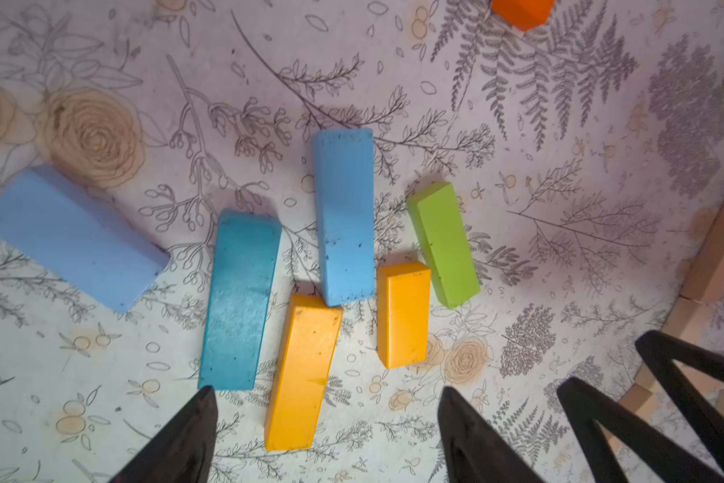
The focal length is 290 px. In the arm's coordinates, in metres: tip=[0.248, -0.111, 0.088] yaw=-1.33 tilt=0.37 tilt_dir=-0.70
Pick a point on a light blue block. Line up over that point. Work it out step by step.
Light blue block: at (342, 148)
Where the gripper would land: (293, 301)
Gap right in the image ~ 0.024 m
Gap up in the image ~ 0.074 m
Image right, in the arm's axes = (cos(yaw), sin(yaw)) = (cos(-1.33), sin(-1.33)) = (0.238, -0.971)
Image up, in the arm's axes = (-sin(yaw), cos(yaw)) = (0.971, 0.238)
Move = gap right * image right + gap up * image up = 0.024 * (0.238, -0.971) + 0.074 * (0.971, 0.238) = (0.078, -0.006) m
Goal = tip + move = (0.248, -0.111) + (0.078, -0.006) = (0.326, -0.117) m
Distance to move = sqrt(0.078**2 + (-0.006)**2) = 0.078 m
Already lined up (within 0.02 m)? 0.078 >= 0.02, so no
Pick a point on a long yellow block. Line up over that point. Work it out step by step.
Long yellow block: at (313, 321)
Where the gripper would land: (293, 301)
Gap right in the image ~ 0.010 m
Gap up in the image ~ -0.012 m
Image right, in the arm's axes = (cos(yaw), sin(yaw)) = (cos(-1.33), sin(-1.33)) = (0.238, -0.971)
Image up, in the arm's axes = (-sin(yaw), cos(yaw)) = (0.971, 0.238)
Move = gap right * image right + gap up * image up = 0.010 * (0.238, -0.971) + (-0.012) * (0.971, 0.238) = (-0.009, -0.013) m
Goal = tip + move = (0.248, -0.111) + (-0.009, -0.013) = (0.239, -0.124) m
Distance to move = sqrt((-0.009)**2 + (-0.013)**2) = 0.016 m
Already lined up (within 0.02 m)? 0.016 < 0.02, so yes
